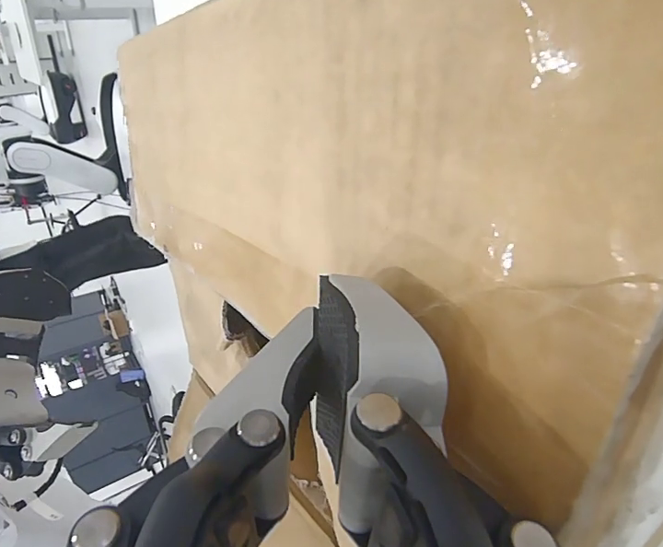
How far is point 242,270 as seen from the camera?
0.620 feet

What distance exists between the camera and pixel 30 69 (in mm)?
1803

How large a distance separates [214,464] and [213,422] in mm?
12

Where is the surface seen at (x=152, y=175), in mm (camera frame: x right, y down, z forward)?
(-106, -57, 261)

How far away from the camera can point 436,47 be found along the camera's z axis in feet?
0.311

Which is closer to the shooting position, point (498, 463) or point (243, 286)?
point (498, 463)

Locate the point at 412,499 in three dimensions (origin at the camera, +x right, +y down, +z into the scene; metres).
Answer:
(0.013, 0.037, 0.070)

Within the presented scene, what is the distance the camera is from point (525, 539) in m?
0.066

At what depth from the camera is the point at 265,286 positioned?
0.576 ft

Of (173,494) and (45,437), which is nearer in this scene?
(173,494)

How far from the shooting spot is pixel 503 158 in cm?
8.8

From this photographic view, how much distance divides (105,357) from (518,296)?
4.920 meters

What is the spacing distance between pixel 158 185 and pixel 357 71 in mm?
179

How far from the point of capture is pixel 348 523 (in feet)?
0.299

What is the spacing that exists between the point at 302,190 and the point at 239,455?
3.46 inches

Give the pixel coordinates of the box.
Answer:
(488,118)

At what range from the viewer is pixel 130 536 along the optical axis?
66 millimetres

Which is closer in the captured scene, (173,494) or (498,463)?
(173,494)
